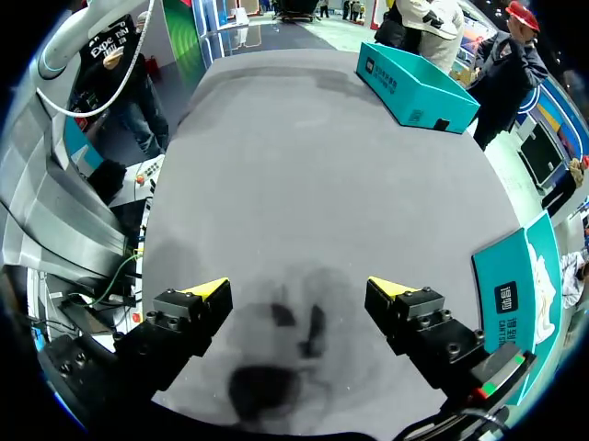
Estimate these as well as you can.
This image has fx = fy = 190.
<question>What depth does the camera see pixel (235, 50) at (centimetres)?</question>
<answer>283.0 cm</answer>
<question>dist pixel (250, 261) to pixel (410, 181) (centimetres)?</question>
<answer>33.8 cm</answer>
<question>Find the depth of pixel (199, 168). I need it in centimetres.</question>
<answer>35.8 cm</answer>
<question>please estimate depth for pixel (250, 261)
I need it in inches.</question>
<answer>10.9 in</answer>
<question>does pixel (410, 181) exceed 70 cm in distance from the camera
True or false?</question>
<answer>False</answer>
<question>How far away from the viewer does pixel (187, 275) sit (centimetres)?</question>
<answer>26.1 cm</answer>
